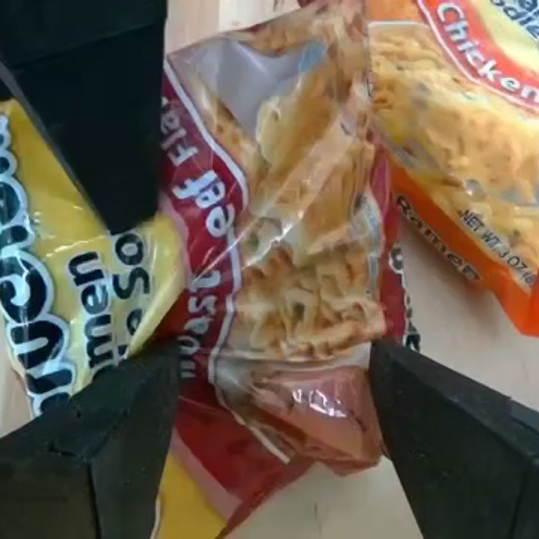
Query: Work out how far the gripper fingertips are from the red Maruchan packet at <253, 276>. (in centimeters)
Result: 2.3 cm
